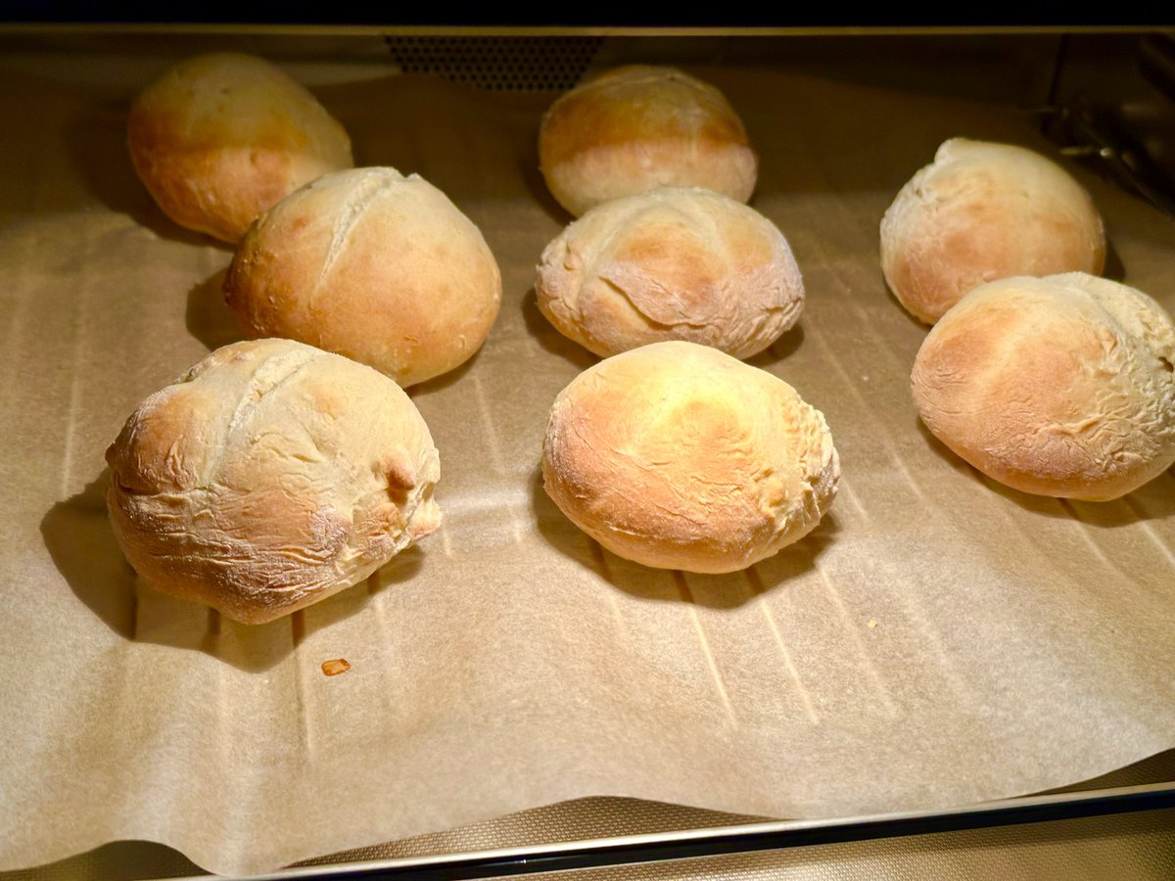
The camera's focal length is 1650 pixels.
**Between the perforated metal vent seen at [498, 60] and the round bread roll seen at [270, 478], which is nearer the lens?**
round bread roll

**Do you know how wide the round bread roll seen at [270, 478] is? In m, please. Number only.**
0.098

